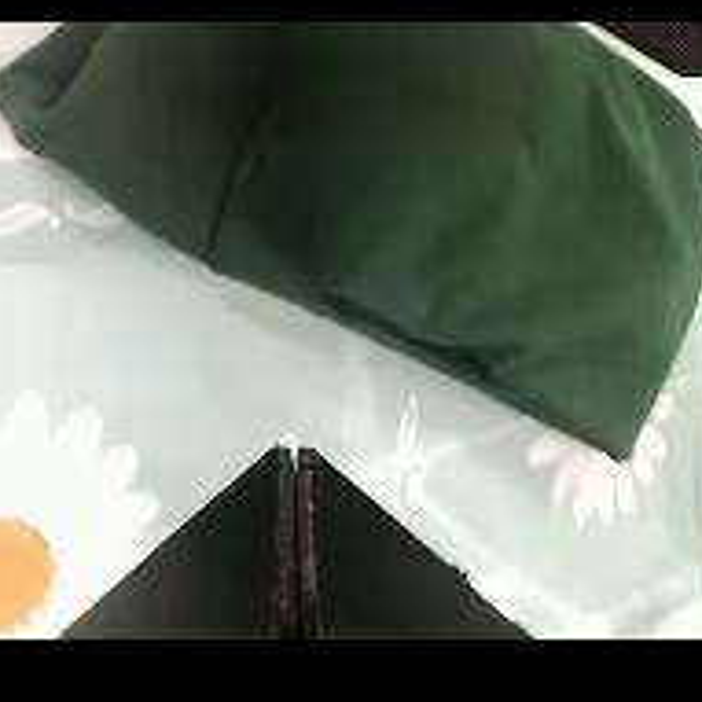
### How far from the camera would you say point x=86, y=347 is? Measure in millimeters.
approx. 298 millimeters

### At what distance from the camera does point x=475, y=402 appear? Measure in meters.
approx. 0.407 meters

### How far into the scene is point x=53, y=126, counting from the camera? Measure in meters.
approx. 0.282 meters

